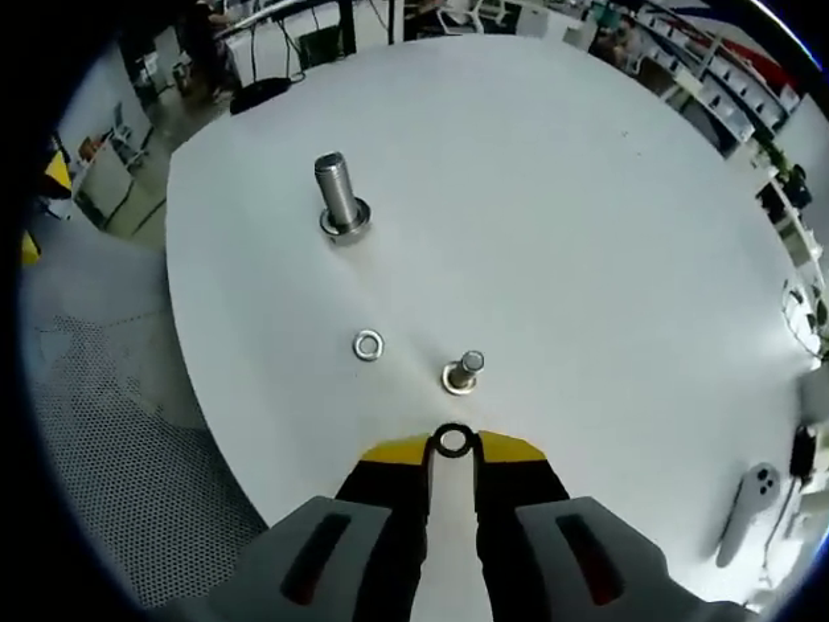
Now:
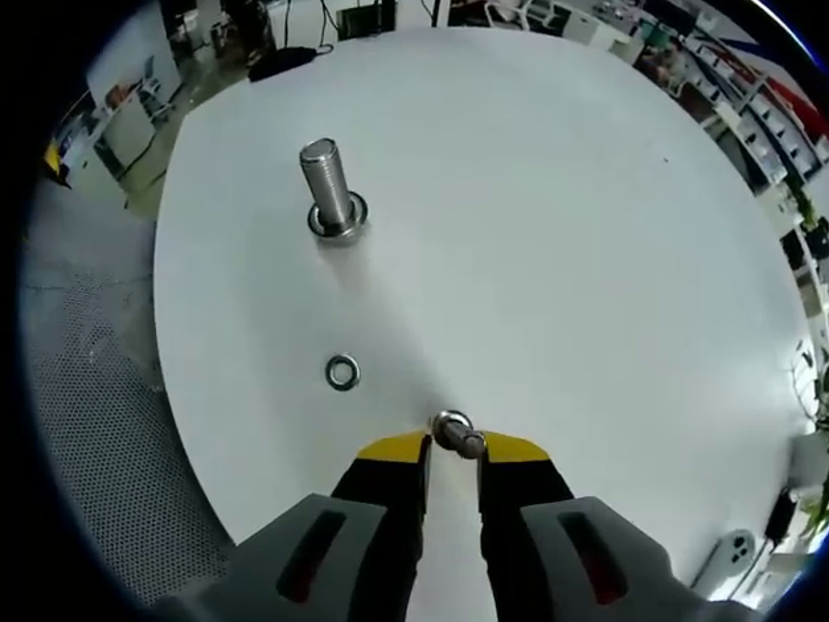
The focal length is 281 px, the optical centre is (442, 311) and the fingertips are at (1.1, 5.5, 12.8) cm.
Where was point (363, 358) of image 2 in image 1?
[383, 334]
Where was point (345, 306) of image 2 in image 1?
[362, 292]
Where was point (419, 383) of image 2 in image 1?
[433, 356]
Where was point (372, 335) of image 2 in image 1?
[388, 313]
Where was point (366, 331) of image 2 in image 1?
[383, 310]
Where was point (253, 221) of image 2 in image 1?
[265, 232]
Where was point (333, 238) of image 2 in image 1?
[343, 236]
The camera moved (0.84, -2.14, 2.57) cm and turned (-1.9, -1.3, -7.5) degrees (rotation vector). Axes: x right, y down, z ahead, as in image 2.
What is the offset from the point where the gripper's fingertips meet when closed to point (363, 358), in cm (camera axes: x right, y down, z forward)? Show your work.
Same point in image 1: (383, 334)
Lens distortion: small
Without the rotation = (383, 334) rotated by (1.9, 1.3, 7.5) degrees = (388, 317)
Shift in y = 317 - 358 = -41 px
Pixels from centre = 317 - 311 = 6 px
Depth = (focal length * move down - pixels from centre * move ahead) / shift = (281 * (-2.14) - 6 * 2.57) / (-41) = (-601.34 - 15.42) / (-41) = -616.76 / (-41) = 15.0 cm
Right of the camera ≈ -4.4 cm
Down from the camera ≈ 2.6 cm
From the fingertips = (right, down, depth) - fingertips = (-4.4, 2.6, 15.0) - (1.1, 5.5, 12.8) = (-5.5, -2.9, 2.2) cm
Would the fingertips close on that exact spot? no
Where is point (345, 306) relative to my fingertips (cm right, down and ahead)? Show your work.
Same point in image 1: (362, 292)
Lens distortion: small
Without the rotation = (362, 292) rotated by (1.9, 1.3, 7.5) degrees = (372, 273)
Shift in y = 273 - 306 = -33 px
Pixels from centre = 273 - 311 = -38 px
Depth = (focal length * move down - pixels from centre * move ahead) / shift = (281 * (-2.14) - (-38) * 2.57) / (-33) = (-601.34 - (-97.66)) / (-33) = -503.68 / (-33) = 15.3 cm
Right of the camera ≈ -5.4 cm
Down from the camera ≈ -0.3 cm
From the fingertips = (right, down, depth) - fingertips = (-5.4, -0.3, 15.3) - (1.1, 5.5, 12.8) = (-6.5, -5.8, 2.5) cm
Would the fingertips close on that exact spot? no
